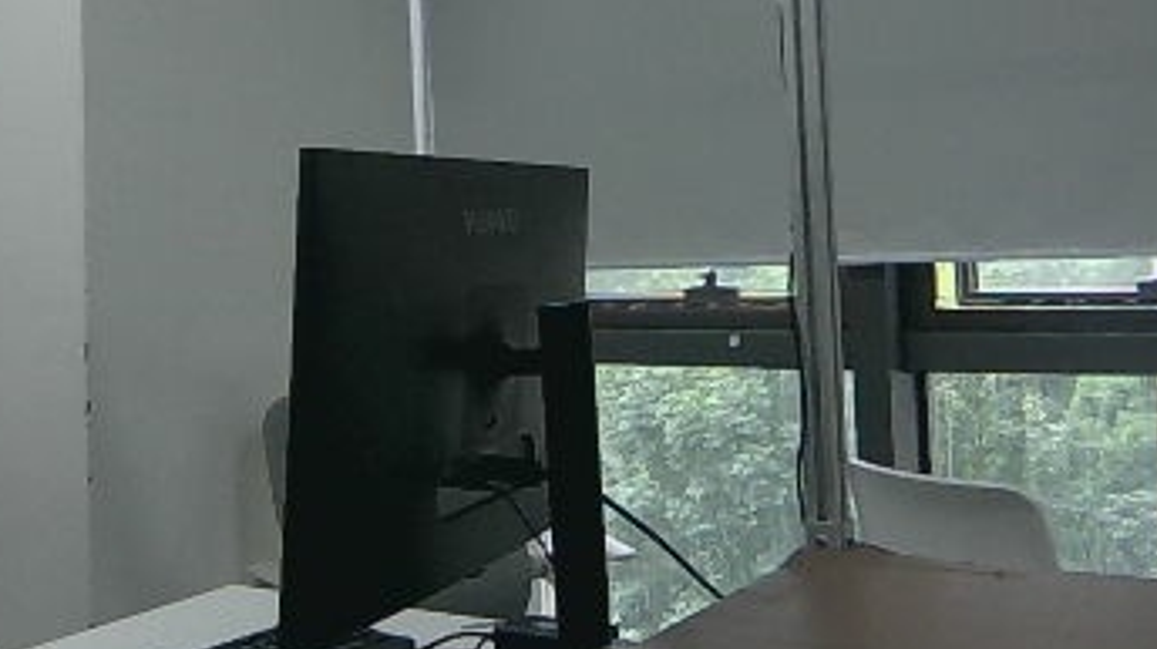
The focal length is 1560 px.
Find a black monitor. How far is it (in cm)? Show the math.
Pixel: (438, 405)
Edges: (446, 585), (465, 162)
Apparent span = sqrt((465 - 446)^2 + (585 - 162)^2) = 423 px
True span ≈ 31.2 cm
Distance = focal length * true span / apparent span = 1560 * 31.2 / 423 = 115.1 cm
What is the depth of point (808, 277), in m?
1.343
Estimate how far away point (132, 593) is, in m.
2.320
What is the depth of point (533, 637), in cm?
127.7
